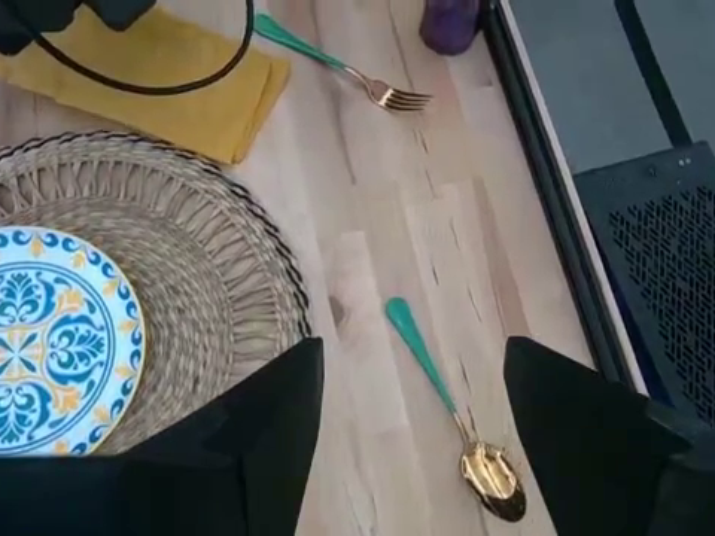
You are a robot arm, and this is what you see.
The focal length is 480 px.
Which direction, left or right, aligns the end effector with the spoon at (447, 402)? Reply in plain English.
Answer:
For alignment with the spoon at (447, 402), the direction of travel is right.
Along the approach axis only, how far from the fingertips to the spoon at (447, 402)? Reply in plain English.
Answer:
The gripper's remaining advance to be level with the spoon at (447, 402) is 0.255 metres.
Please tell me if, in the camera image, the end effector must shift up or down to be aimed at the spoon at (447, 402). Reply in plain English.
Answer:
The gripper, to aim squarely at the spoon at (447, 402), must move in the image down.
